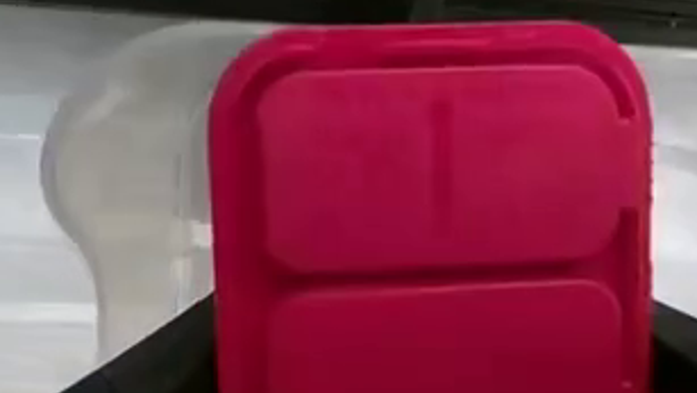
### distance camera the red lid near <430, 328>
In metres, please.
About 0.072 m

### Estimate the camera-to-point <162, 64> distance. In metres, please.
About 0.168 m

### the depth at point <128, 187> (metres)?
About 0.179 m

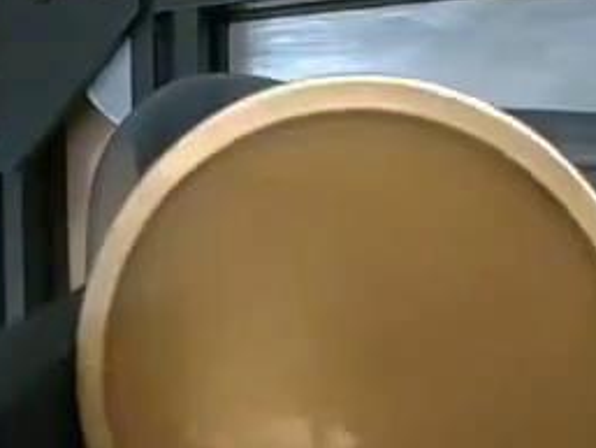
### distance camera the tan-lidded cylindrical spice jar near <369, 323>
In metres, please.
About 0.084 m

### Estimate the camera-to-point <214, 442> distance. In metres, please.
About 0.087 m

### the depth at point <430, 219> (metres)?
About 0.080 m

